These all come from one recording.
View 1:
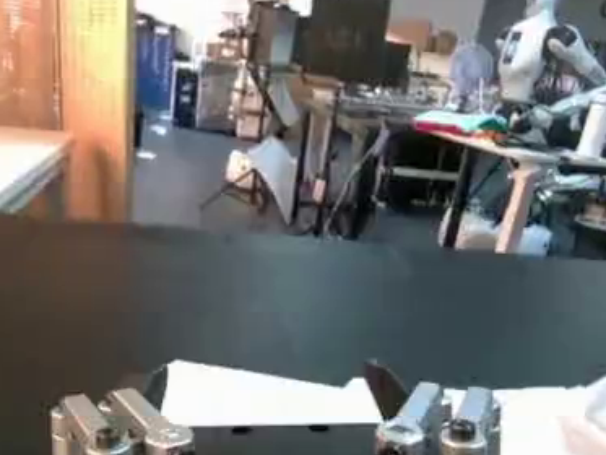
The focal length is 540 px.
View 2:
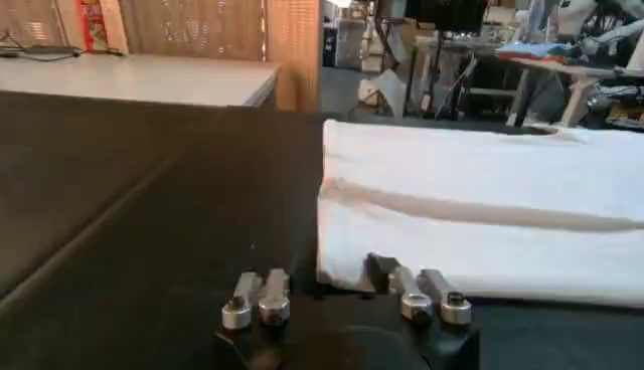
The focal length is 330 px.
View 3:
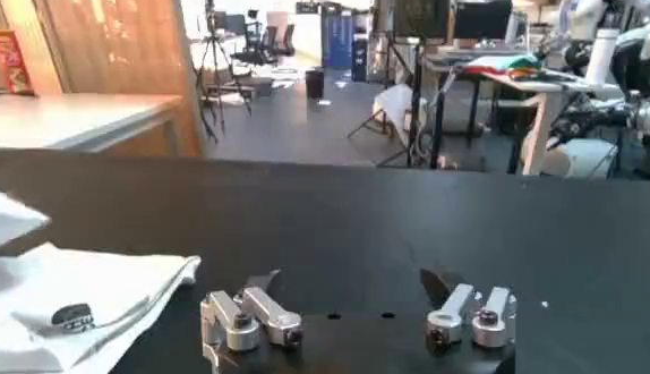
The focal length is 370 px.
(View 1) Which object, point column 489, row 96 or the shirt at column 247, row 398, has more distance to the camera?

Point column 489, row 96

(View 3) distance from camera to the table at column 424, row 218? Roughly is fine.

About 19 inches

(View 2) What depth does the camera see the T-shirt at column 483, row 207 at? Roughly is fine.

About 11 inches

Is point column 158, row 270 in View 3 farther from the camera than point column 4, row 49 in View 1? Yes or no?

No

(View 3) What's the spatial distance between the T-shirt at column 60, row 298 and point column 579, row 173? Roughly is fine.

About 119 inches

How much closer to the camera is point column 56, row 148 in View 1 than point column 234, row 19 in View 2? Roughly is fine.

12 inches

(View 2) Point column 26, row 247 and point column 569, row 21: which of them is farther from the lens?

Point column 569, row 21

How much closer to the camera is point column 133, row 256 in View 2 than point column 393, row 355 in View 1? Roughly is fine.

7 inches

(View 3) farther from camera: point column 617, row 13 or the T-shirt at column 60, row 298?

Point column 617, row 13

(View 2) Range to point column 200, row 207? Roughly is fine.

About 12 inches

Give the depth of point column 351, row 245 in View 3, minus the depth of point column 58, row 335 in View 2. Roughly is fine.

10 inches

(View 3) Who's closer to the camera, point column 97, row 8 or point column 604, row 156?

Point column 97, row 8

